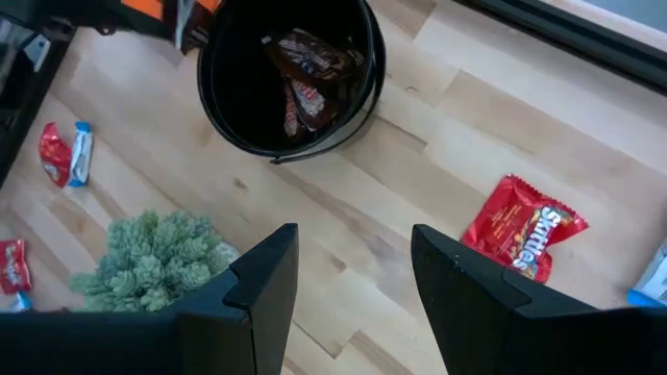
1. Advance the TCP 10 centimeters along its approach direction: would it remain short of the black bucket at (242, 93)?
yes
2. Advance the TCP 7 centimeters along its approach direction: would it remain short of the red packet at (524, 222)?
yes
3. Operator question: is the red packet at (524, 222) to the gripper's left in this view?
no
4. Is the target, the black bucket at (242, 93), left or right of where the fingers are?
The answer is left.
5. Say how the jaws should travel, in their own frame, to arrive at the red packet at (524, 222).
Move 15.0 centimeters right, 7.2 centimeters down and 15.7 centimeters forward.
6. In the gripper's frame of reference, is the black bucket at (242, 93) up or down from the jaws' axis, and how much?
Go 2.5 centimeters up.
